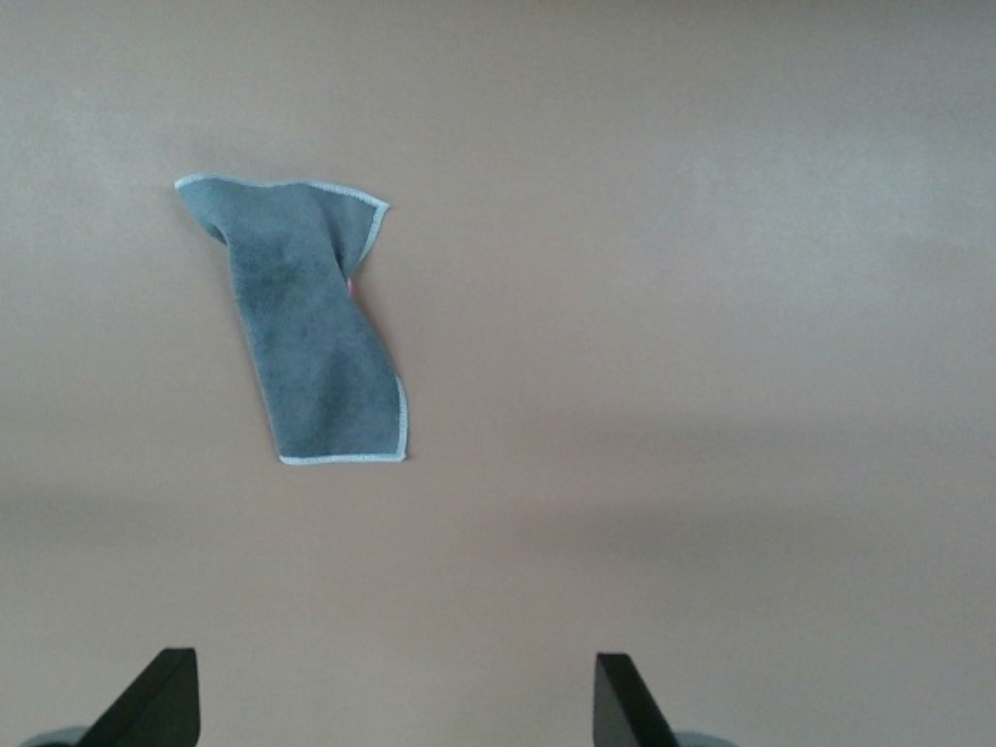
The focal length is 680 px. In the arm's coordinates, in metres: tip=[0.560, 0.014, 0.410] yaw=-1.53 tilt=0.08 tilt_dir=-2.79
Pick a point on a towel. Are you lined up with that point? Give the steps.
Towel: pixel (297, 236)
Spot straight below the gripper: (417, 398)
Gap right in the picture ≈ -0.088 m
Gap up in the picture ≈ 0.131 m
Picture right, in the arm's axes = (cos(yaw), sin(yaw)) = (cos(-1.53), sin(-1.53)) = (0.041, -0.999)
Picture up, in the arm's axes = (-sin(yaw), cos(yaw)) = (0.999, 0.041)
Move = gap right × picture right + gap up × picture up = -0.088 × (0.041, -0.999) + 0.131 × (0.999, 0.041) = (0.127, 0.093) m
New position = tip + move = (0.560, 0.014) + (0.127, 0.093) = (0.687, 0.107) m
Length of the move = √(0.127² + 0.093²) = 0.157 m
Lined up (within 0.02 m)? 0.157 ≥ 0.02, so no
